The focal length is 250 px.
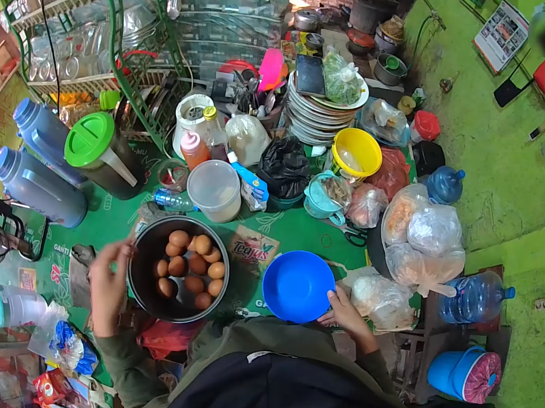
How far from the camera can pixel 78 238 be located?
62.2 centimetres

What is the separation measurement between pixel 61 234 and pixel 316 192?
839mm

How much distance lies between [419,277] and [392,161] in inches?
14.80

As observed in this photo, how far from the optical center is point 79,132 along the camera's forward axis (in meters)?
0.45

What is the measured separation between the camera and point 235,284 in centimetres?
62.6

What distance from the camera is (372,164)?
622 mm

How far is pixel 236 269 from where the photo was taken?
0.64m

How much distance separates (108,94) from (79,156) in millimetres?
301

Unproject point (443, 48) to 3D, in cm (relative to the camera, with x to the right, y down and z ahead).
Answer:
(144.8, -129.2, 137.9)

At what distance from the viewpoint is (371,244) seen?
0.64 metres

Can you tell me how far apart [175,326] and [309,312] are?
53.1cm

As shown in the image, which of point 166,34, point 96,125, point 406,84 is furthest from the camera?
point 406,84

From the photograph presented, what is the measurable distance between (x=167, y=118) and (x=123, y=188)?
25.4 centimetres

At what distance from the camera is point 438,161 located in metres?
1.42

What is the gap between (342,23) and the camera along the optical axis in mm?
2180

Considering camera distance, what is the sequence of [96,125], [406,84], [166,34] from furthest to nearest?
[406,84]
[166,34]
[96,125]

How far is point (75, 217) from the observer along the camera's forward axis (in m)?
0.58

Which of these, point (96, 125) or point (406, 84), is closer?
point (96, 125)

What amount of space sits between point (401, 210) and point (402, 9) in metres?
2.69

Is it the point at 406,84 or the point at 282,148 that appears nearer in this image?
the point at 282,148

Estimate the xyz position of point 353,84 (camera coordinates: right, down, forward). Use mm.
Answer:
(213, -309, 563)

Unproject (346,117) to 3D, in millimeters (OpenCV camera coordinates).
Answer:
(205, -237, 629)
